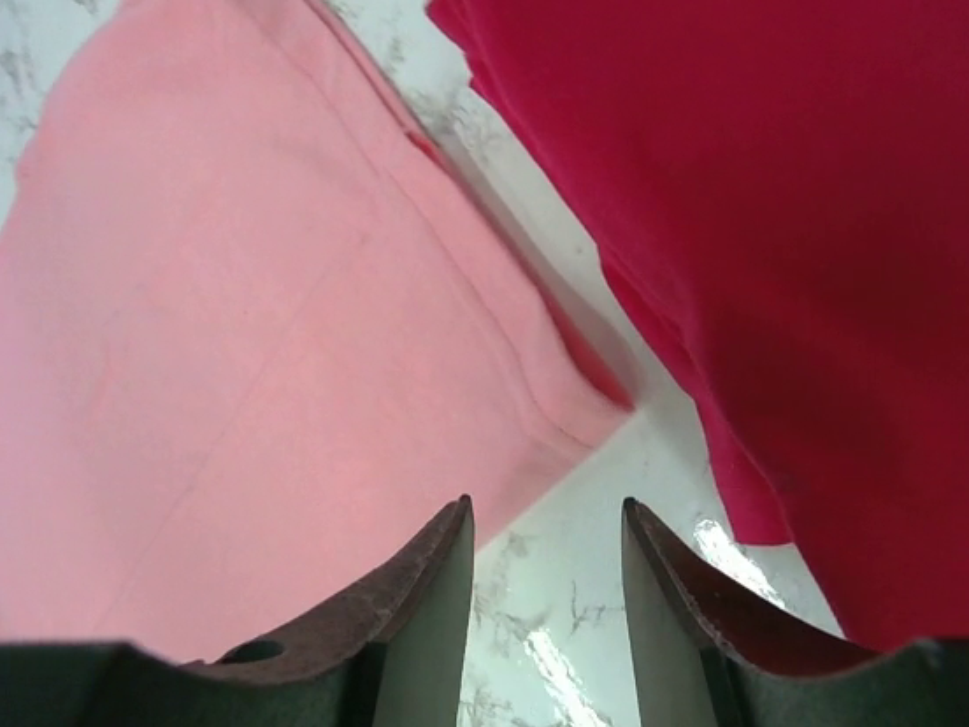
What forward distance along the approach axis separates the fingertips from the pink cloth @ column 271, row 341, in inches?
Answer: 4.9 inches
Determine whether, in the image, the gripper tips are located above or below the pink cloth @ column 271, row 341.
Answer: below
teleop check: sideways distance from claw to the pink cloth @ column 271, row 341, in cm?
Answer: left: 11.1 centimetres
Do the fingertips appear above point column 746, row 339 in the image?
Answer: no
